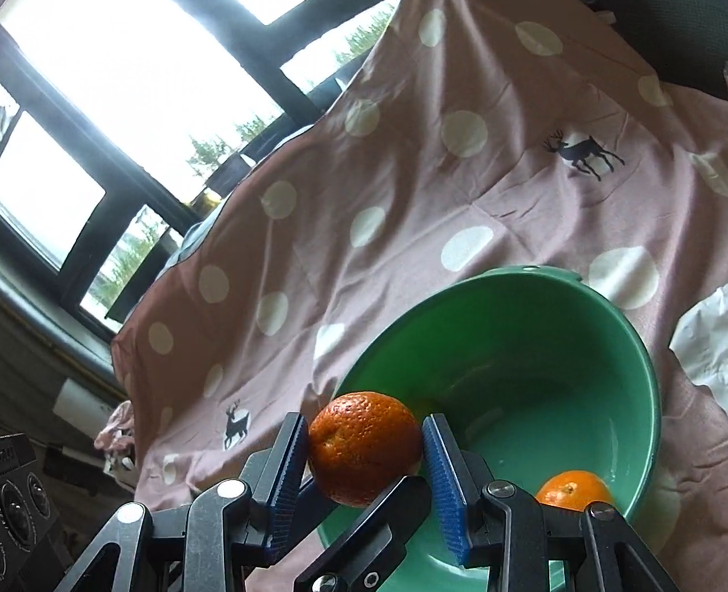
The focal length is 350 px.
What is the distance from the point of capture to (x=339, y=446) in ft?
0.347

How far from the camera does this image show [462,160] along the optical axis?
44.4cm

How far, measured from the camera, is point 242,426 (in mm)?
446

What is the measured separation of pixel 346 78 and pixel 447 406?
4.113ft

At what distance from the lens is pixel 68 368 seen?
97.9 centimetres

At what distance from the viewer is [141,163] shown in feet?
3.405

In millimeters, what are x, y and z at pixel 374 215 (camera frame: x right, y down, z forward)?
(15, -117, 506)

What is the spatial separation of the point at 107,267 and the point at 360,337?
1.328 metres

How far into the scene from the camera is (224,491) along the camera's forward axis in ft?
0.232

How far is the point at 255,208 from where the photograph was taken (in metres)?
0.587

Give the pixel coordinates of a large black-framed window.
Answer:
(99, 112)

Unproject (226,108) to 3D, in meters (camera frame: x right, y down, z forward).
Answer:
(-0.495, -0.695, 1.086)

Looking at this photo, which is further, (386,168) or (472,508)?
(386,168)

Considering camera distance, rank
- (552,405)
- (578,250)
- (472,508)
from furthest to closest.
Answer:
(578,250)
(552,405)
(472,508)

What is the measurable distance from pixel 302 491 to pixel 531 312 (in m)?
0.173

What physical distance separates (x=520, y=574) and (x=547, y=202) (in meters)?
0.380

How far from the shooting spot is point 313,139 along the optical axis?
571 mm

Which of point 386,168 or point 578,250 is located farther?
point 386,168
